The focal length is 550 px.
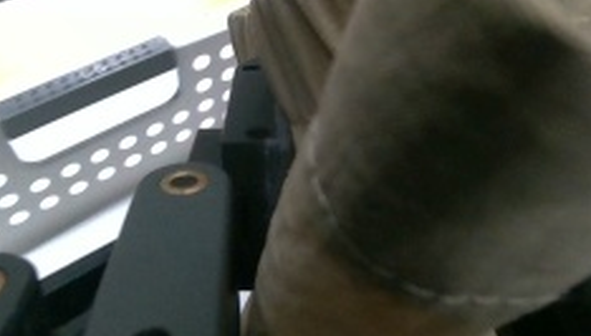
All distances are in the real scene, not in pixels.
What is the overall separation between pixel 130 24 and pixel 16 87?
88mm

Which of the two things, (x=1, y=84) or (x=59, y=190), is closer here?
(x=59, y=190)

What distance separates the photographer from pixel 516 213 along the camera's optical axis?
0.054m

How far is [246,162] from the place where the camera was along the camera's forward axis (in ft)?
0.298

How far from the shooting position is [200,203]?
0.076 metres

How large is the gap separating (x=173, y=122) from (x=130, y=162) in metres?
0.031

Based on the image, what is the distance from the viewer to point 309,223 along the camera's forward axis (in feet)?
0.226

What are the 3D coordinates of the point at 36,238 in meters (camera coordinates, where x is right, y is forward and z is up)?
(-0.130, 0.279, -0.036)

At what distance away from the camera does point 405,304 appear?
2.55 inches

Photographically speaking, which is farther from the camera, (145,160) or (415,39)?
(145,160)

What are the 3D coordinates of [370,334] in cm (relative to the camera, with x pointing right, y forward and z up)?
(1.0, 7.1, -2.1)

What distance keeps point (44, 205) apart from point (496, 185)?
0.259 meters

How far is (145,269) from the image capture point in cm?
6.5

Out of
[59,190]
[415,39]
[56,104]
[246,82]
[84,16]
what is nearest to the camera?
[415,39]

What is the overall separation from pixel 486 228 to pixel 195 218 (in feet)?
0.122

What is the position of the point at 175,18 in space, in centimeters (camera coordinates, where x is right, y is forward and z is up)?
(-8.7, 39.7, 10.8)

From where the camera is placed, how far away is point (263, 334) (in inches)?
3.35

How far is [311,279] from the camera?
7.2 centimetres

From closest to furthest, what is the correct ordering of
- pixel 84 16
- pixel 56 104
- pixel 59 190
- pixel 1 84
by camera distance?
pixel 56 104
pixel 59 190
pixel 1 84
pixel 84 16

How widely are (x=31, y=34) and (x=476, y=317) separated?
1.268 feet

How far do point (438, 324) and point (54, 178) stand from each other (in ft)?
0.768

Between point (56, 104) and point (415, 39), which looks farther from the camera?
point (56, 104)

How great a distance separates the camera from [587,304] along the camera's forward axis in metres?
0.063
